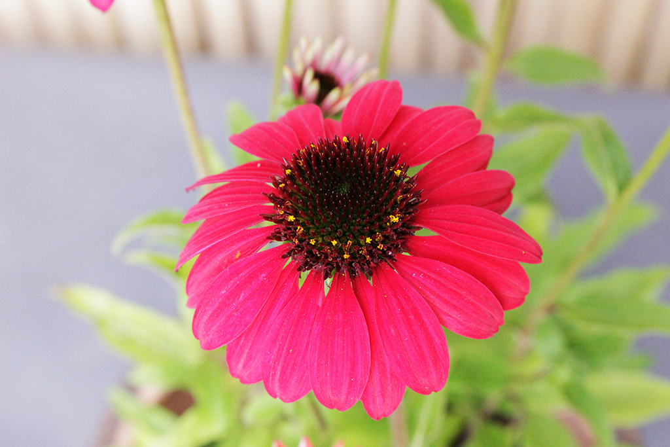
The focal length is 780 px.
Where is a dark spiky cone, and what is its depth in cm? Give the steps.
Pixel: (343, 206)
Edge pixels: (266, 218), (420, 193)
Size in pixels = √((420 − 266)² + (218 − 193)²) = 156 px
Actual size ≈ 3.7 cm
Distance = focal length × actual size / size in pixels = 780 × 3.7 / 156 = 18.5 cm
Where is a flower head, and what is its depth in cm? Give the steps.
Pixel: (356, 252)
Edge pixels: (193, 330), (509, 174)
Size in pixels = √((509 − 193)² + (330 − 174)²) = 352 px
Actual size ≈ 7.7 cm
Distance = focal length × actual size / size in pixels = 780 × 7.7 / 352 = 17.1 cm
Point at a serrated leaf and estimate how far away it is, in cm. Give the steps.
Pixel: (136, 328)
Edge pixels: (59, 288), (199, 362)
Size in pixels = √((199 − 59)² + (362 − 288)²) = 158 px
Actual size ≈ 5.7 cm
Distance = focal length × actual size / size in pixels = 780 × 5.7 / 158 = 28.1 cm
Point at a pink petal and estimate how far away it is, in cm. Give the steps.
Pixel: (380, 366)
Edge pixels: (361, 275), (385, 417)
Size in pixels = √((385 − 361)² + (417 − 275)²) = 144 px
Actual size ≈ 2.9 cm
Distance = focal length × actual size / size in pixels = 780 × 2.9 / 144 = 15.7 cm
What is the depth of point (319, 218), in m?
0.186
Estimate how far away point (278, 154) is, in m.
0.180
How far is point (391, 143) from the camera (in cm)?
18.0
